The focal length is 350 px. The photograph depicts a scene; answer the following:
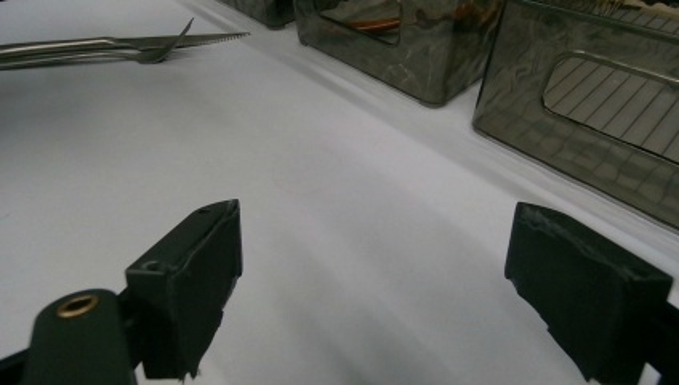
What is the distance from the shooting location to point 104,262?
16.3cm

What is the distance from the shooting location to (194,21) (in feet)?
1.13

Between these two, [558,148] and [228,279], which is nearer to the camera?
[228,279]

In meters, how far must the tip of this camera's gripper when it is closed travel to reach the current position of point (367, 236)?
0.05

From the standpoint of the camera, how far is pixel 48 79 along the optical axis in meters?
0.28

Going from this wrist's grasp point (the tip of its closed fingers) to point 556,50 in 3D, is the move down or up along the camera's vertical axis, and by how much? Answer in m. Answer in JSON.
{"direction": "up", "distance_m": 0.070}

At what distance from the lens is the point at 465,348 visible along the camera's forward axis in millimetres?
128

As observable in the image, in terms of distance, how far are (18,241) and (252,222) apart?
0.12 meters

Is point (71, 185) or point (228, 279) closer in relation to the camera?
point (228, 279)

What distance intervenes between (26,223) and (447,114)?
24.7cm

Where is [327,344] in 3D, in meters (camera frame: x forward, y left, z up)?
(0.132, 0.004, -0.058)

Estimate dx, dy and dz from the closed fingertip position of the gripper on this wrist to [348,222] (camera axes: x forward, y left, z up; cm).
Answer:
(5.8, 0.4, -0.8)

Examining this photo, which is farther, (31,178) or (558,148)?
(31,178)

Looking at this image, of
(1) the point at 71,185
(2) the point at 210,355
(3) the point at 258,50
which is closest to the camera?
(2) the point at 210,355

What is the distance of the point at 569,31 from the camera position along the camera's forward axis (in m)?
0.15

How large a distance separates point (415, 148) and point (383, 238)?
0.218 ft

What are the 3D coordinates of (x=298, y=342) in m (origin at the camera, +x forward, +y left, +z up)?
(0.133, 0.016, -0.058)

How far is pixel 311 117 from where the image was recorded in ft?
0.75

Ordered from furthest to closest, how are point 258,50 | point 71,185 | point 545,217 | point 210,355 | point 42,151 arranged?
1. point 258,50
2. point 42,151
3. point 71,185
4. point 210,355
5. point 545,217

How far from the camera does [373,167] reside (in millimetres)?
195

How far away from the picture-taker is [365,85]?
0.821ft

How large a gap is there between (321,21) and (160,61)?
0.468 feet

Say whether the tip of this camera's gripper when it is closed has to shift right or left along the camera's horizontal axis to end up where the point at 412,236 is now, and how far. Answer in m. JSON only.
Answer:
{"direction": "right", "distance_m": 0.025}

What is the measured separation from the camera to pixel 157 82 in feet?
0.89

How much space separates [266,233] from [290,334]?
51 millimetres

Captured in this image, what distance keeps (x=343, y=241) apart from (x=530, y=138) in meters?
0.12

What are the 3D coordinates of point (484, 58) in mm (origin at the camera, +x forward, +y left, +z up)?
(232, -97, 90)
